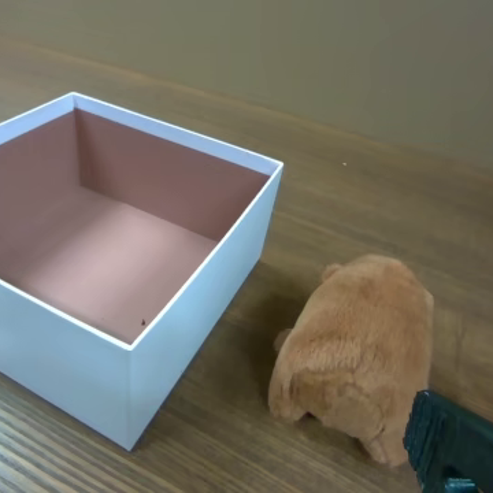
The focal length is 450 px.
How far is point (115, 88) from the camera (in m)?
0.616
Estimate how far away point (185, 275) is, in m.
0.345
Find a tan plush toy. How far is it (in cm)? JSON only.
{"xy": [351, 369], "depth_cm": 22.3}
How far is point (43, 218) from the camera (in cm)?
37.5
